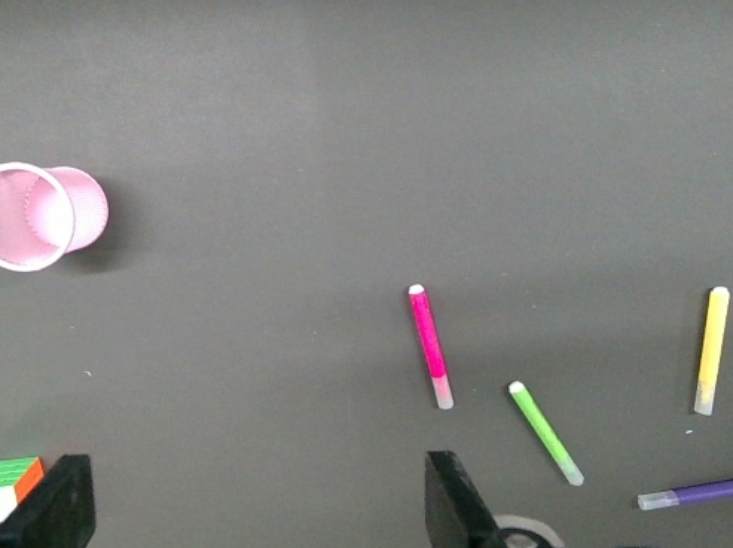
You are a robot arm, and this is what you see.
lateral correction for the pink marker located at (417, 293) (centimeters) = right 13
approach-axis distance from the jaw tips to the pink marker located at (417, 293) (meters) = 0.41
